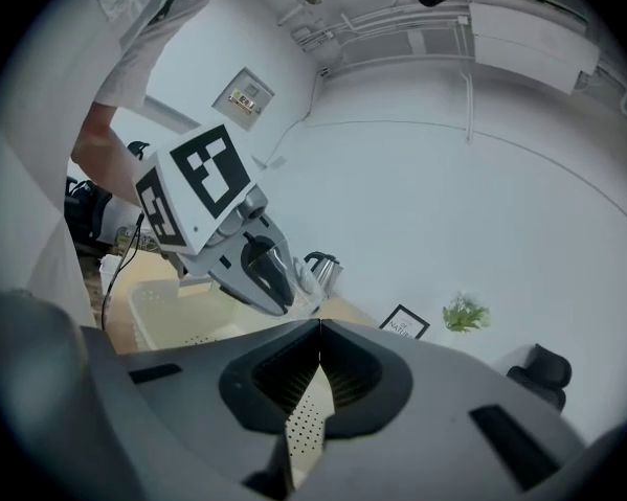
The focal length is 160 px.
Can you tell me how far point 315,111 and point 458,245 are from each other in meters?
2.153

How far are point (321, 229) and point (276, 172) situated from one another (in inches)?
43.16

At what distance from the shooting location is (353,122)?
4.096 ft

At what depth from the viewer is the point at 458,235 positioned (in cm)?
68.3

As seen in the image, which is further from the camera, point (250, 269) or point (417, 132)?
point (417, 132)

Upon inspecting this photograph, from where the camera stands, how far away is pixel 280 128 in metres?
1.615

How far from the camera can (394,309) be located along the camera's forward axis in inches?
33.44

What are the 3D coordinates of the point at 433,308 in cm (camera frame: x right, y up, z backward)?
(65.4, -32.1, -71.3)

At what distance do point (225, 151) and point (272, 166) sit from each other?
1989mm

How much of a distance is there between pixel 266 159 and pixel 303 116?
79.5 cm

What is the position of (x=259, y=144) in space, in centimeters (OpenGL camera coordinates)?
(-63.5, 121.3, -156.5)

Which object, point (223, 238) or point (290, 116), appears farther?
point (290, 116)

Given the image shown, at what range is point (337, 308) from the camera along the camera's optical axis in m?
0.842

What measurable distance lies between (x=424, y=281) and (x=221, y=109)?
224.8 centimetres

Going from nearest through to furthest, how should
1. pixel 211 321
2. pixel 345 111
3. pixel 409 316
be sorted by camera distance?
pixel 211 321 → pixel 409 316 → pixel 345 111

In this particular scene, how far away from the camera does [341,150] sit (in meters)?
1.279

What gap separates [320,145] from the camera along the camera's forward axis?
1.446m

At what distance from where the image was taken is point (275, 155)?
5.618 ft

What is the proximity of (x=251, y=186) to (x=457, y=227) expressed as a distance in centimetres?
103.1

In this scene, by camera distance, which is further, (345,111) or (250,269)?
(345,111)

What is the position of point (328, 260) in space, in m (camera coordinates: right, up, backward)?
(0.080, -0.057, -0.857)

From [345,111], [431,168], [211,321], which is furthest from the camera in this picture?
[345,111]

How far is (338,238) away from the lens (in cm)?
115.5
